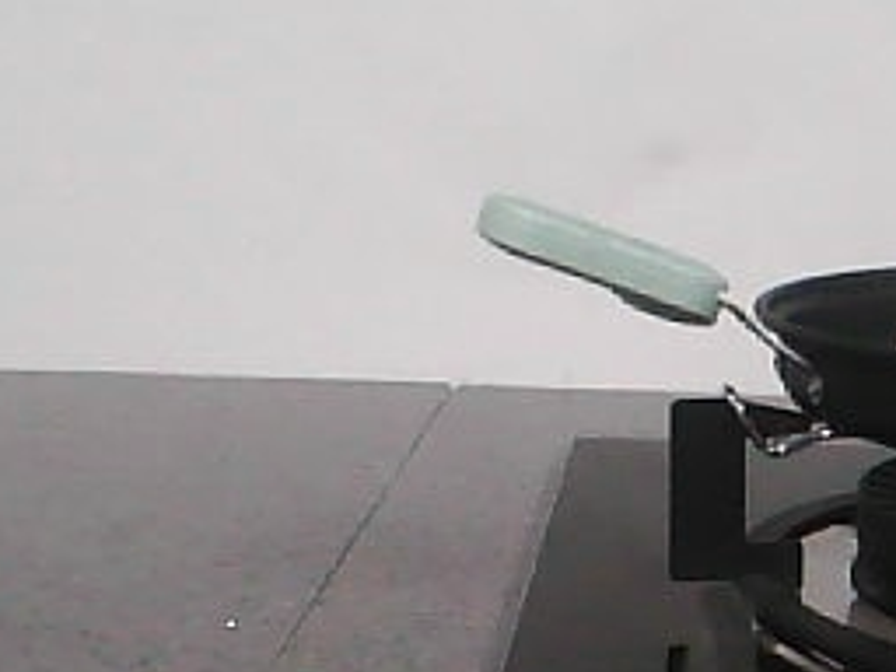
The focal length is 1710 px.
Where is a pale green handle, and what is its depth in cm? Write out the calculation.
Position in the image: (677, 288)
Edge pixels: (482, 216), (718, 302)
Apparent span = √((718 − 482)² + (302 − 216)²) = 251 px
Physical span ≈ 6.2 cm
Depth = focal length × physical span / apparent span = 1710 × 6.2 / 251 = 42.2 cm
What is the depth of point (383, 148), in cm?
73.2
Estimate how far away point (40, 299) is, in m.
0.752
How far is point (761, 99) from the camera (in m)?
0.724
